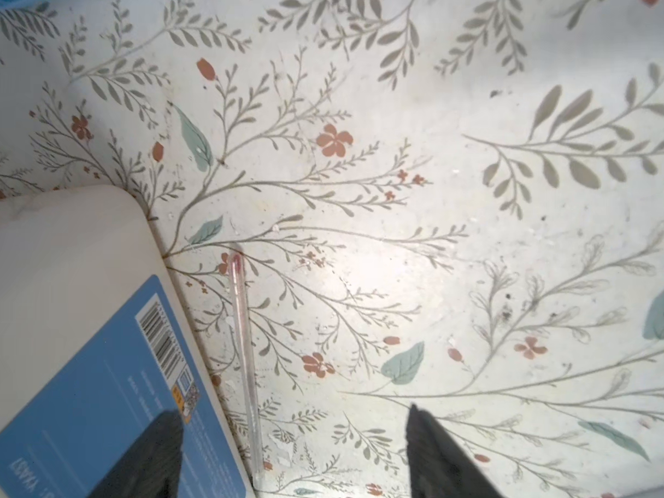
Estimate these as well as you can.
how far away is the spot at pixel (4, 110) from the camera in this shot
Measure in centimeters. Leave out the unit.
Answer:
18.6
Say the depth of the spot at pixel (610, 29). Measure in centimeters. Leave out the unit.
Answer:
12.2
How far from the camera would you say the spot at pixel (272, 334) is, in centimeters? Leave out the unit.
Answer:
22.1
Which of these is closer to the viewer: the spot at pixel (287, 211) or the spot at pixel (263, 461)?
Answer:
spot at pixel (287, 211)
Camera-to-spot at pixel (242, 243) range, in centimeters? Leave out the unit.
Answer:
19.4
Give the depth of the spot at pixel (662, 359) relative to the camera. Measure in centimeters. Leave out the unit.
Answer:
17.3
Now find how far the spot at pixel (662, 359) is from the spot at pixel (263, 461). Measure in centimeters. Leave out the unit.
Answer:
24.5
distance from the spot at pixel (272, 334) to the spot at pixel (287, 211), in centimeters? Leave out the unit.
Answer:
7.9
